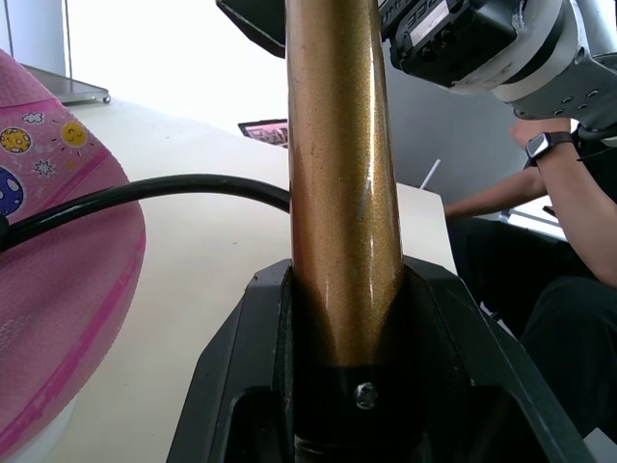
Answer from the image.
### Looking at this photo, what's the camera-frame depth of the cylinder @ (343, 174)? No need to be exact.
8 cm

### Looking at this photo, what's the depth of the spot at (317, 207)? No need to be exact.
8 cm

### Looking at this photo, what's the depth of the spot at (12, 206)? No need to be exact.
14 cm

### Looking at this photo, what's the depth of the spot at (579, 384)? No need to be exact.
58 cm

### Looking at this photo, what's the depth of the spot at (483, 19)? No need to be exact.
14 cm

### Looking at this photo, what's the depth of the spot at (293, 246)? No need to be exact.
9 cm

